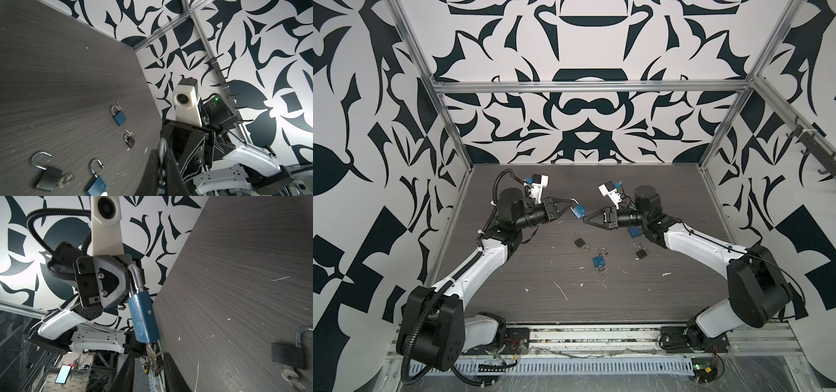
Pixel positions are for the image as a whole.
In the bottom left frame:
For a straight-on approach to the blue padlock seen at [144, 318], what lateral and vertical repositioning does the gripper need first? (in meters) 0.003 meters left, 0.038 meters up
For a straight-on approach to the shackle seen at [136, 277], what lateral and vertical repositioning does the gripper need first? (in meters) 0.009 meters left, 0.060 meters up
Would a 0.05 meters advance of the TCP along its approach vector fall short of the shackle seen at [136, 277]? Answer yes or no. No
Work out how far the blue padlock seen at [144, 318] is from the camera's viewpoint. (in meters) Approximately 0.079 meters
